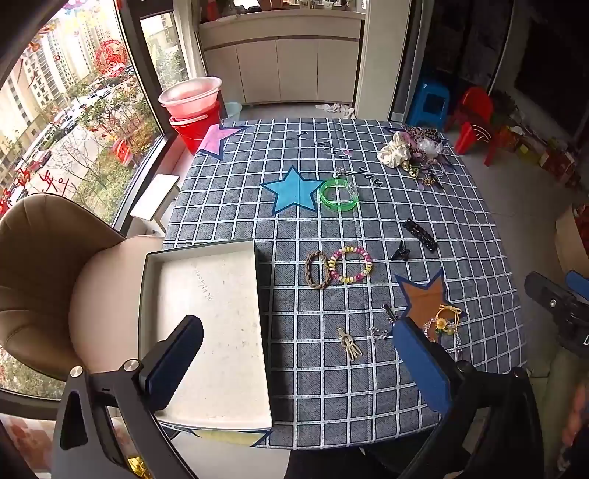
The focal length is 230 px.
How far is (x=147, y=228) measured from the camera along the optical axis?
3.608ft

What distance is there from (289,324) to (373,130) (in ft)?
1.833

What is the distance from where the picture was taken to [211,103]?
1078 mm

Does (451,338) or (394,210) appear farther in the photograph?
(394,210)

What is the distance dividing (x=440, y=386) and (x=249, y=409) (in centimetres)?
30.4

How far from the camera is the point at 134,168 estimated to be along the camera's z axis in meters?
1.030

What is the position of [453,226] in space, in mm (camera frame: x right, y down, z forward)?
(341, -56, 409)

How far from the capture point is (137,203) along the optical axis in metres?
0.951

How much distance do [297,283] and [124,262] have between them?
20.79 inches

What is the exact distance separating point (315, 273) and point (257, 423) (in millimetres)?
257

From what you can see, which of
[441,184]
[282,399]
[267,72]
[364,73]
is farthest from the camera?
[267,72]

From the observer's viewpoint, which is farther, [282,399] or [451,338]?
[451,338]

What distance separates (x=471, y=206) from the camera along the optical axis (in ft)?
1.448

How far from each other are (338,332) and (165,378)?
0.953 feet

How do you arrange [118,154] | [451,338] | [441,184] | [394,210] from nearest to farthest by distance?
[451,338]
[394,210]
[441,184]
[118,154]

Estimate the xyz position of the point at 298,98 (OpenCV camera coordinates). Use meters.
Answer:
(0.010, -1.236, 1.531)

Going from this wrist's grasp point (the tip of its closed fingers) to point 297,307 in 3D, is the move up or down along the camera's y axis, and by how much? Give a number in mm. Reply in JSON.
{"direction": "down", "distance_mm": 52}

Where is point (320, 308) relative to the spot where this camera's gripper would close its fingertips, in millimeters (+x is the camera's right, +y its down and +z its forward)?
(37, 54, 213)

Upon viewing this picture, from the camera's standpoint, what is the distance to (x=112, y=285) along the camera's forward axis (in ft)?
1.606

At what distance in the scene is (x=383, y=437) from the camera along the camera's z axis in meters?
0.240

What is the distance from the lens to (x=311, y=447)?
0.241 m

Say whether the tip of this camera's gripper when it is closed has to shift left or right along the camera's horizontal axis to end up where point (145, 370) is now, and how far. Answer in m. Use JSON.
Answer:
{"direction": "left", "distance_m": 0.057}

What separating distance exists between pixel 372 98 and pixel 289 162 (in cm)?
139.5

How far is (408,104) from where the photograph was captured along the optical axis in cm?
131.9

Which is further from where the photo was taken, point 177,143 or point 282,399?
point 177,143

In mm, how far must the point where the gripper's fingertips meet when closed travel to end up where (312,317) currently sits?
219

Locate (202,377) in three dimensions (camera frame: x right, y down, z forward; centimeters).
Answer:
(-14.7, 19.5, 29.0)
